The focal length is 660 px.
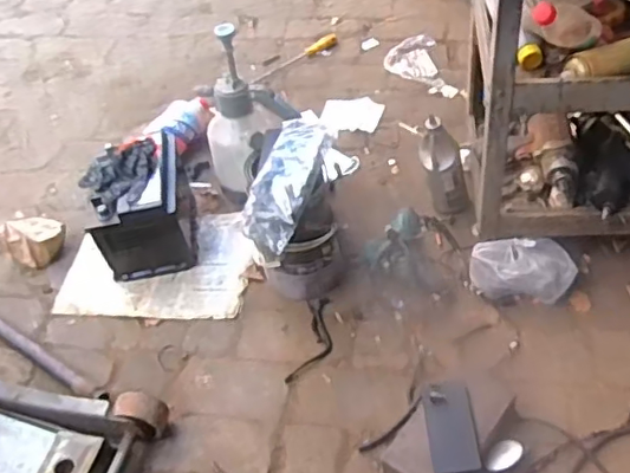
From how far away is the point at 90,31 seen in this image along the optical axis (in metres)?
2.071

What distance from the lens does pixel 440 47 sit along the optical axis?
178.3 centimetres

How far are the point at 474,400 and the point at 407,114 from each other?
81.7 centimetres

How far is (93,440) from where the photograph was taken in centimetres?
109.0

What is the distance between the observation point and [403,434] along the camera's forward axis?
1.044 m

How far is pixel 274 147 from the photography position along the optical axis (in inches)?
50.69

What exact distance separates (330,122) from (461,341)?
684mm

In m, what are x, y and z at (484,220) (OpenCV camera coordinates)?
(0.318, -0.030, 1.219)

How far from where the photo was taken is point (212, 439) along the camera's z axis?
3.718 ft

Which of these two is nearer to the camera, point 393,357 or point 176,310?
point 393,357

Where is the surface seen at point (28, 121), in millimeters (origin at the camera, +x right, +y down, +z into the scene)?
(-742, -302, 1845)

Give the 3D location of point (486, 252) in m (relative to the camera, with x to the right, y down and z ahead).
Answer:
(0.320, 0.030, 1.209)

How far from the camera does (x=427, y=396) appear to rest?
107.2cm

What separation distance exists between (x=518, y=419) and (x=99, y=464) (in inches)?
26.48

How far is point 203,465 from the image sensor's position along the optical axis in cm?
110.0

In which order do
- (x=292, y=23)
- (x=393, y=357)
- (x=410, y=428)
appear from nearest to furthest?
(x=410, y=428), (x=393, y=357), (x=292, y=23)

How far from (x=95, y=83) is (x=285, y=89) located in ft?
1.738

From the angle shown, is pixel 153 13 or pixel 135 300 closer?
pixel 135 300

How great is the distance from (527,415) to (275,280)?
1.772ft

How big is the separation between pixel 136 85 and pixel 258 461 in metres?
1.140

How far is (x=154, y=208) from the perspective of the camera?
129.8 centimetres

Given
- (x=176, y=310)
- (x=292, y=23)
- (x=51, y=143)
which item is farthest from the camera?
(x=292, y=23)

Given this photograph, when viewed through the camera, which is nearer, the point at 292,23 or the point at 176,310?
the point at 176,310
